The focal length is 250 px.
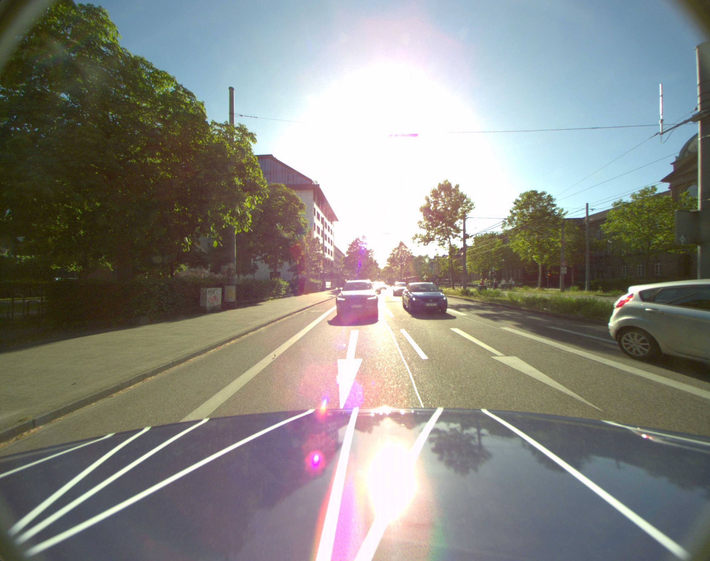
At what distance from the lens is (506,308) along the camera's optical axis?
12.9 m

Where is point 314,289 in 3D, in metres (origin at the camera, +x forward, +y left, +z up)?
(35.06, 5.83, -0.88)

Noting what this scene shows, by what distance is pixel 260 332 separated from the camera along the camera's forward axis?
29.0 ft

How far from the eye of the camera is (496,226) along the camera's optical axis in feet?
76.0

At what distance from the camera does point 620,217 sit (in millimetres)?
27689

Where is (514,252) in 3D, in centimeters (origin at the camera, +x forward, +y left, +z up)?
(5256, -3342, 642)

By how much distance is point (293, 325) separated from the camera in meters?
10.1

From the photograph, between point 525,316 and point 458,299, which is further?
point 458,299

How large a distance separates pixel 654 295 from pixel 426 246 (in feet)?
72.7

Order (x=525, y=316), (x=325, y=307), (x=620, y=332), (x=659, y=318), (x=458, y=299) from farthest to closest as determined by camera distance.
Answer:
1. (x=458, y=299)
2. (x=325, y=307)
3. (x=525, y=316)
4. (x=620, y=332)
5. (x=659, y=318)

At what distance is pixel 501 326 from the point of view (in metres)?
8.76

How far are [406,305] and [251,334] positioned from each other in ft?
25.5

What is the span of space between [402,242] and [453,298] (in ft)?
164

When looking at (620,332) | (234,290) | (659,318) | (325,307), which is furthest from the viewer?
(325,307)

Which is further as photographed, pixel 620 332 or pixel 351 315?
pixel 351 315

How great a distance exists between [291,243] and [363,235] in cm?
3262

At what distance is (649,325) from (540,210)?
2855cm

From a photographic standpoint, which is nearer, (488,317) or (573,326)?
(573,326)

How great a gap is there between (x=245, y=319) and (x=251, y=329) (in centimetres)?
255

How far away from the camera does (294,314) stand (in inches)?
510

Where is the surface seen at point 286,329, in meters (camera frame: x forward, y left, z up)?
(9.12, 2.54, -1.70)

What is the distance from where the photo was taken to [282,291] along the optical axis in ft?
73.0

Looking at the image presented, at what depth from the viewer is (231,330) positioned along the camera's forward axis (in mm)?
8562
